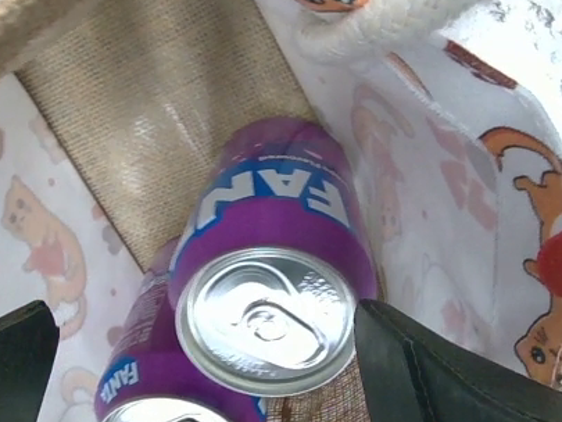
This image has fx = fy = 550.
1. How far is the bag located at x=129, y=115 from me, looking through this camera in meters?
0.252 m.
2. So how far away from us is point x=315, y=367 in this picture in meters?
0.168 m.
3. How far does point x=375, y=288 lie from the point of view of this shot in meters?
0.167 m.
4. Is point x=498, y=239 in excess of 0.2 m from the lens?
No.
